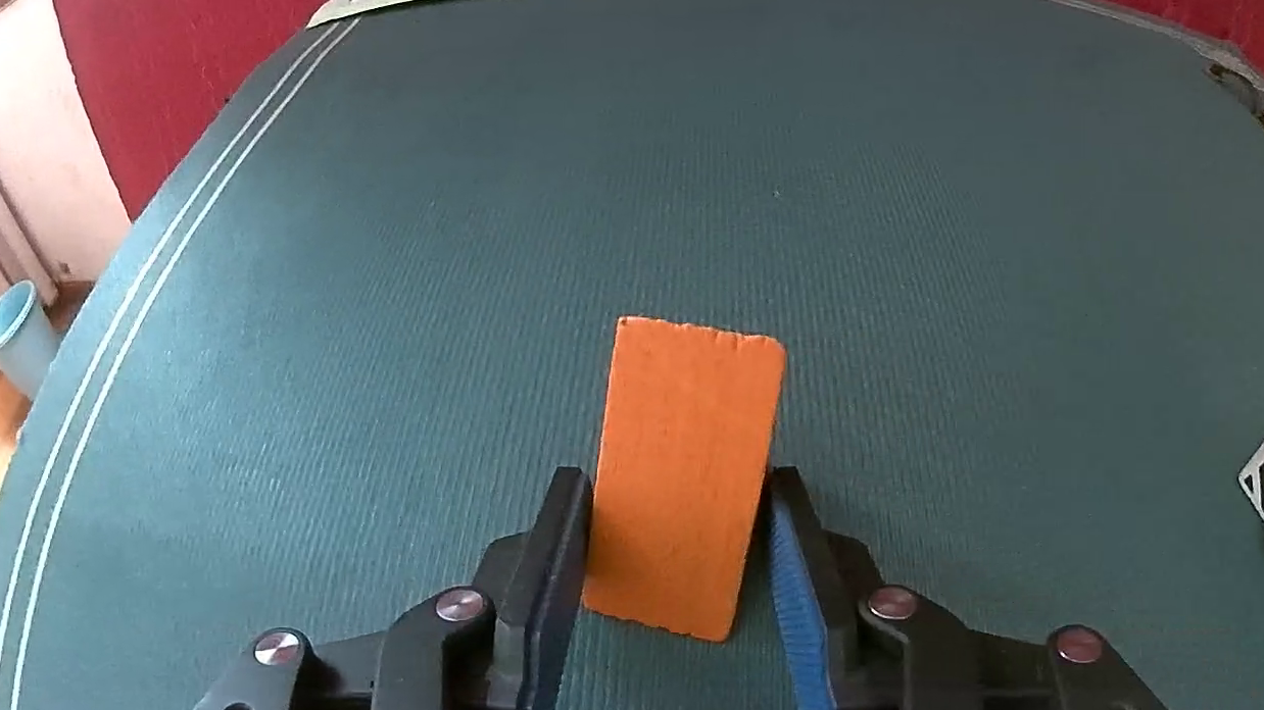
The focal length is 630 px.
breadth of the orange block: 28 millimeters
the orange block camera range: 103 millimeters
